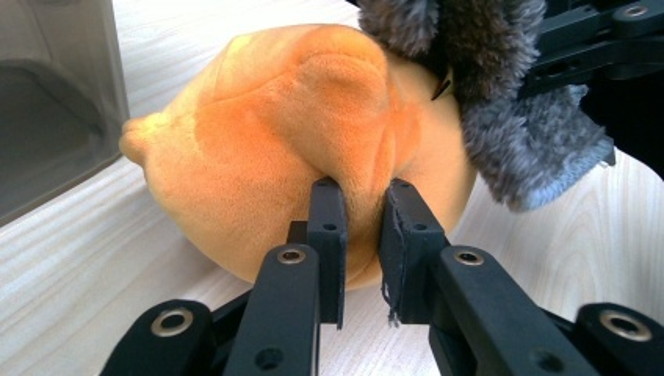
depth gap point (79,191) vs point (426,195)	0.06m.
the orange plush toy at (274,148) depth value	0.11m.
point (401,184)/point (144,50) farther from lens	Point (144,50).
depth at point (21,110)	0.14m.
real distance the orange plush toy at (274,148) to point (426,195)	0.06m.
viewer distance to point (292,101)	0.10m.
point (403,204) distance from lens	0.09m.
Distance (point (403,204), point (21,110))	0.16m.
